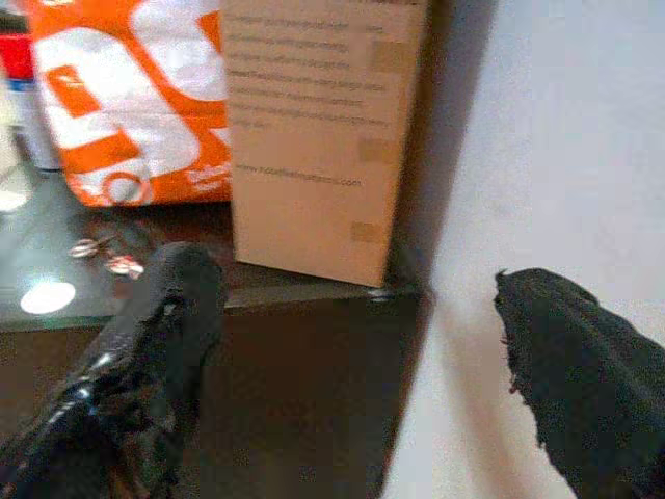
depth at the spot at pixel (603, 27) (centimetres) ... 25
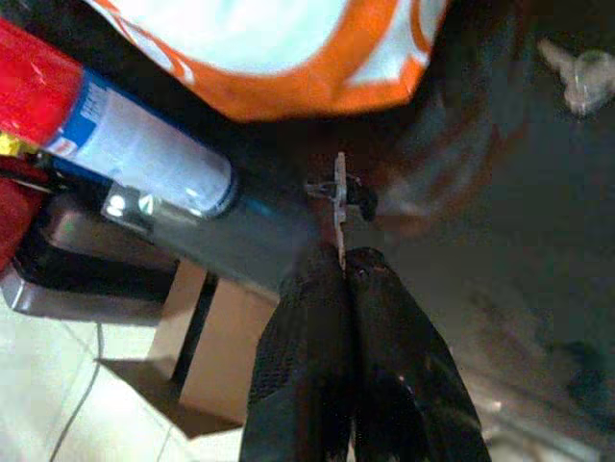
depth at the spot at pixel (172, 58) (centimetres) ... 22
